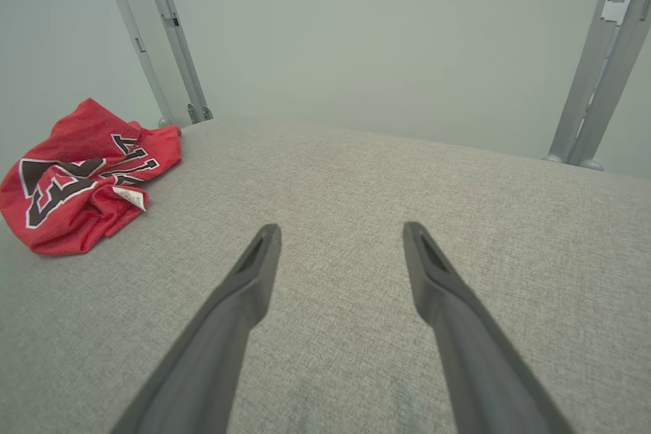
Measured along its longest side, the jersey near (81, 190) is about 16 centimetres.
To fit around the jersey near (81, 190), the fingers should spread 11 centimetres.
